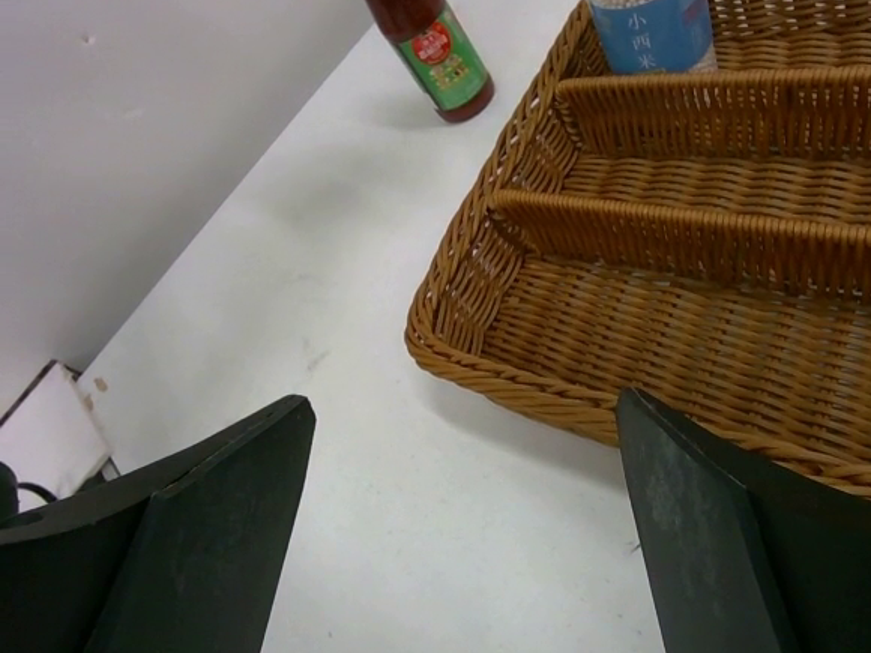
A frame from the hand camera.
(1) From the tips of the fingers, how far is it to the green-capped red bottle?
Solution: I'd put it at 35.5 cm.
